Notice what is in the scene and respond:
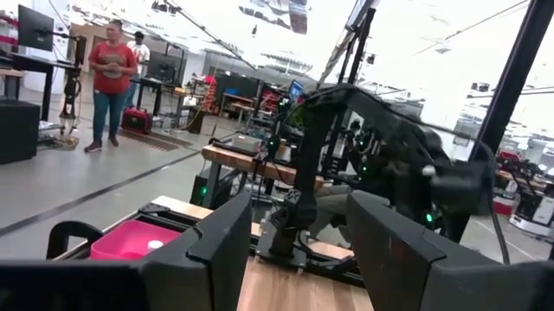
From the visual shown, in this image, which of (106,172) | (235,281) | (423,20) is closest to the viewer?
(235,281)

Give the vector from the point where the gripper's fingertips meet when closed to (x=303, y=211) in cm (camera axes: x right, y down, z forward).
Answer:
(4.7, 10.6, 54.6)

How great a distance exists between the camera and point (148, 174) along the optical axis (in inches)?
131.80

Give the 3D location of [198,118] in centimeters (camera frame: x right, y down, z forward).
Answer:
(-154.4, -75.4, 539.4)

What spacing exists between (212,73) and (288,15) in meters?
1.705

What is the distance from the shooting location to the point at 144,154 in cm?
407.1

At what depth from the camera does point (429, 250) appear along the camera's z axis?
0.063 metres

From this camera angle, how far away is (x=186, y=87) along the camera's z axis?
17.290 feet

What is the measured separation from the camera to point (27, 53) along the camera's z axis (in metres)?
3.221

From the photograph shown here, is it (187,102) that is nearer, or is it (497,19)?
(497,19)

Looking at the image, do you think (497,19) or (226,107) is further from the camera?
(226,107)

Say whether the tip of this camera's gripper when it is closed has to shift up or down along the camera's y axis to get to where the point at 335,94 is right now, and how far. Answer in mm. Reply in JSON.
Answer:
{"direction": "up", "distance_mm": 154}

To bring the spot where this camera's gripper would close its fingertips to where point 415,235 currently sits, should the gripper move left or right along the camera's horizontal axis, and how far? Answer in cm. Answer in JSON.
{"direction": "right", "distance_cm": 2.4}

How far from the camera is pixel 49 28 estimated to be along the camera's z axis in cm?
335.5

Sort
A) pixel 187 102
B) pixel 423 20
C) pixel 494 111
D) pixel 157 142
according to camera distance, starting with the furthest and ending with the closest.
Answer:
pixel 187 102 > pixel 157 142 > pixel 423 20 > pixel 494 111

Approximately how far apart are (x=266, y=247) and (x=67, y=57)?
172.25 inches

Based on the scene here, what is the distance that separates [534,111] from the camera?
3827 millimetres

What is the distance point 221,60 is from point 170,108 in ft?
4.448

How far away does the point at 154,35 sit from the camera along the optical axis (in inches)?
200.91

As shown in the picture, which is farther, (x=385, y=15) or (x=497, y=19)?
(x=385, y=15)

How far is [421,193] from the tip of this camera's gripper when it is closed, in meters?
0.417

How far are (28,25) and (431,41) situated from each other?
517.2 centimetres

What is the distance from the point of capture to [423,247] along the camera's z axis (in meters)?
0.065

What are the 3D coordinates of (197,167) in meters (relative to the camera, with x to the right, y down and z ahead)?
(-1.191, 0.137, 4.117)

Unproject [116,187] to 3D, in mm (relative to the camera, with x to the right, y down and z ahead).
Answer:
(-1649, 297, 2826)

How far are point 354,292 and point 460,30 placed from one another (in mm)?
4505

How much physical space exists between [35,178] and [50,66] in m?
1.671
